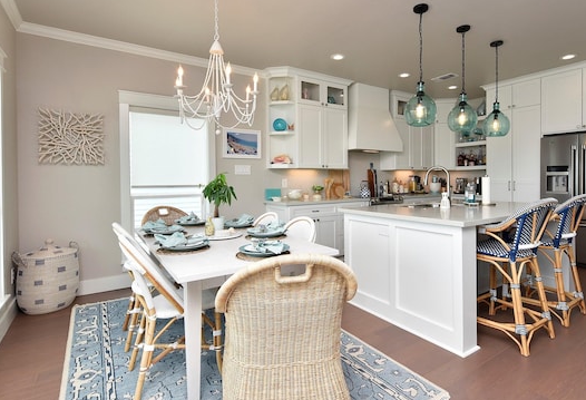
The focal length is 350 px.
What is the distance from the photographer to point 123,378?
1.97 m

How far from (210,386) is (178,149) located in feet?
9.39

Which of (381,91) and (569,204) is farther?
(381,91)

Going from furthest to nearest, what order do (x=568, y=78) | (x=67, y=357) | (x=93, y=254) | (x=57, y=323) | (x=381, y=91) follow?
(x=381, y=91)
(x=568, y=78)
(x=93, y=254)
(x=57, y=323)
(x=67, y=357)

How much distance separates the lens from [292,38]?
3506 millimetres

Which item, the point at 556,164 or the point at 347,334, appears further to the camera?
the point at 556,164

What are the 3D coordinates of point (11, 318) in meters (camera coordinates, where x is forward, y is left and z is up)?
(2.82, 2.26, -0.95)

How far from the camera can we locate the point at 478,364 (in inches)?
81.5

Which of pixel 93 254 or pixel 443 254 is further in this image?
pixel 93 254

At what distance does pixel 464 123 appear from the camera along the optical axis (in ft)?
10.7

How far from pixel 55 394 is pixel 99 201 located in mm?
2128

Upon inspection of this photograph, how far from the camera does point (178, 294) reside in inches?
73.7

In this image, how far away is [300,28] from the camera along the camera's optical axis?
328 cm

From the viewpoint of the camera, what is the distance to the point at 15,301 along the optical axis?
9.72 feet

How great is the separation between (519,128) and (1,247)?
6012mm

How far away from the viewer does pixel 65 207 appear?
3.41m

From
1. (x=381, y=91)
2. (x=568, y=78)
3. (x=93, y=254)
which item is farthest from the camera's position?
(x=381, y=91)

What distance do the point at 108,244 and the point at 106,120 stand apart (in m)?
1.27

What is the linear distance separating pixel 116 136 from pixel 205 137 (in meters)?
0.95

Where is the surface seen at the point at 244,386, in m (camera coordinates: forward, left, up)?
(1.26, 0.18, -0.68)

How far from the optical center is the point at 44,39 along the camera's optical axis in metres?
3.30

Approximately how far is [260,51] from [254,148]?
1.17 meters

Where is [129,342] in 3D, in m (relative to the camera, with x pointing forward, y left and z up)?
(2.30, 1.07, -0.94)
